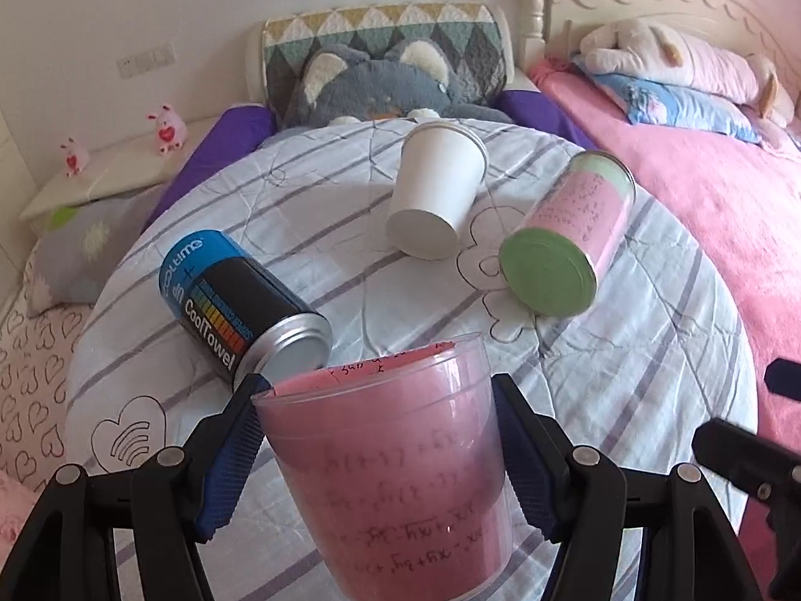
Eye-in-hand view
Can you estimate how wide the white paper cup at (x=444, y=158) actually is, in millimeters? Looks like 58 mm.
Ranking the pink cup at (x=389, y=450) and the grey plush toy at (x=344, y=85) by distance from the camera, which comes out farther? the grey plush toy
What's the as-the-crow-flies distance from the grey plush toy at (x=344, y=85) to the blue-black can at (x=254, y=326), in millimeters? Straight line: 830 mm.
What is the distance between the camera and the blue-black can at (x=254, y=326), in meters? I'd say 0.174 m.
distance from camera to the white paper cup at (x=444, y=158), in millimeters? The camera is 270 mm from the white paper cup at (x=444, y=158).
